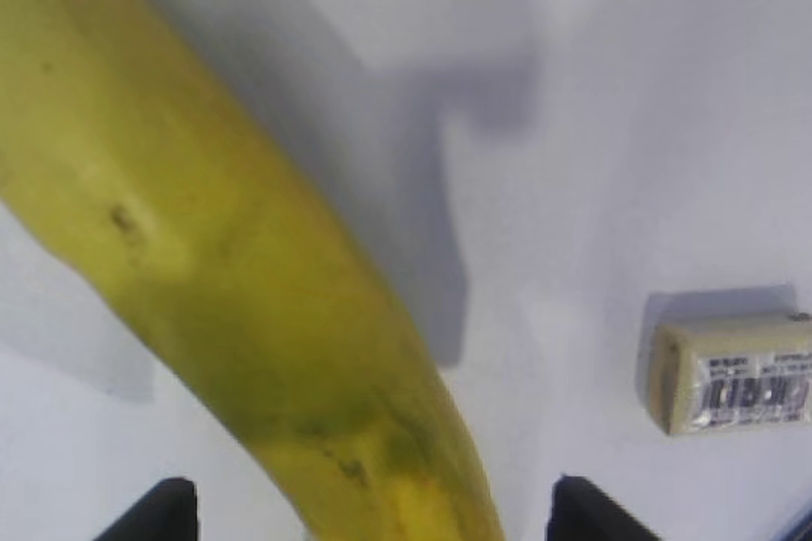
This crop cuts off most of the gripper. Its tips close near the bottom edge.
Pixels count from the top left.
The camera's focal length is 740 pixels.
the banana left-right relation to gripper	left
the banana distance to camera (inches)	4
